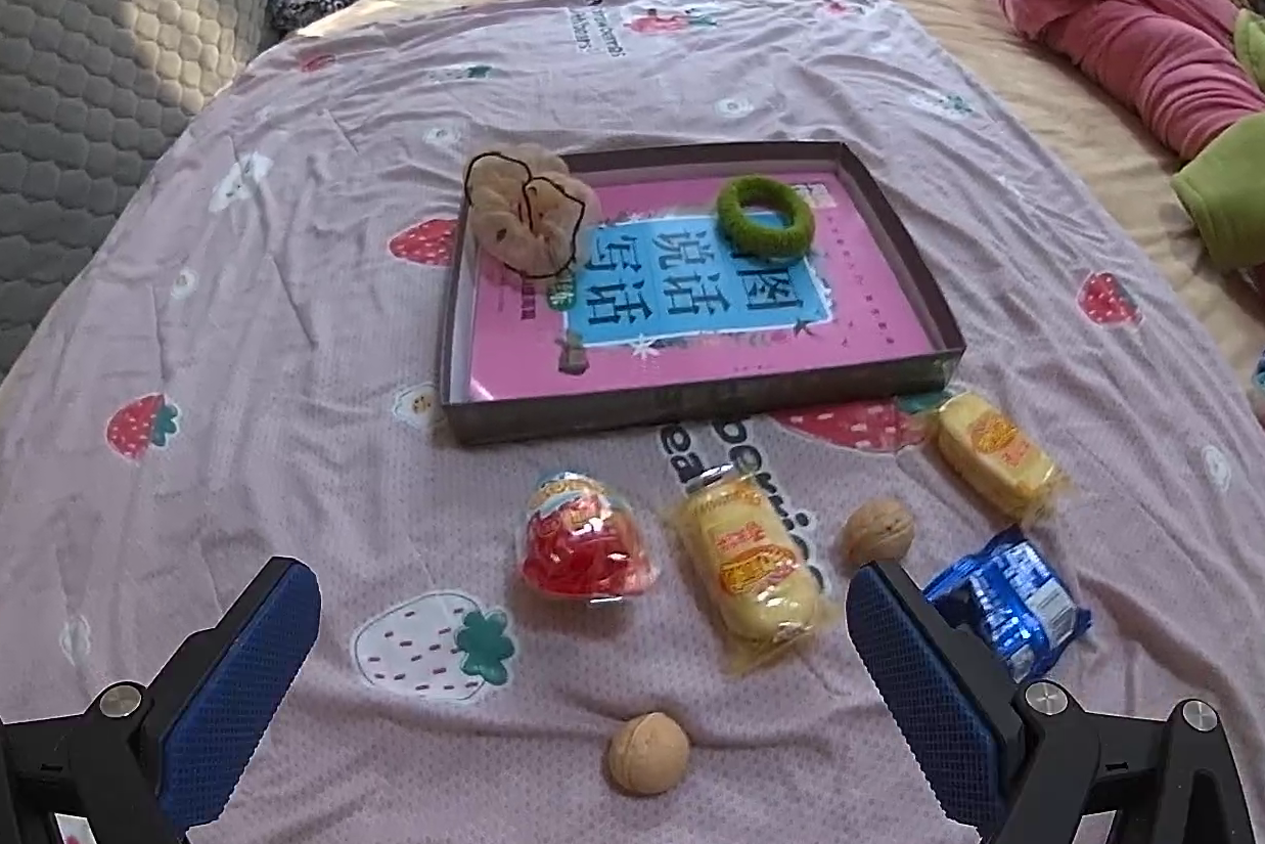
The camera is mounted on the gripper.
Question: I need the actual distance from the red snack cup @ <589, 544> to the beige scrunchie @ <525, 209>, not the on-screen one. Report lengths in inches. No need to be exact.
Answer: 10 in

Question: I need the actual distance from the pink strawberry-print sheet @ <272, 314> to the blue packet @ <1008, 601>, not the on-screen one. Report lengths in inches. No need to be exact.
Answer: 19 in

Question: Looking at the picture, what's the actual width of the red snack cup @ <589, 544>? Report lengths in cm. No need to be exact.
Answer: 5 cm

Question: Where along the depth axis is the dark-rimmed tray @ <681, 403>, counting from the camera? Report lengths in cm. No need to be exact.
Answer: 34 cm

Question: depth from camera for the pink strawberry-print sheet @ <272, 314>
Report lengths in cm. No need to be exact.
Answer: 42 cm

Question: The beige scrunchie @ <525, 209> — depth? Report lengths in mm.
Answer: 418 mm

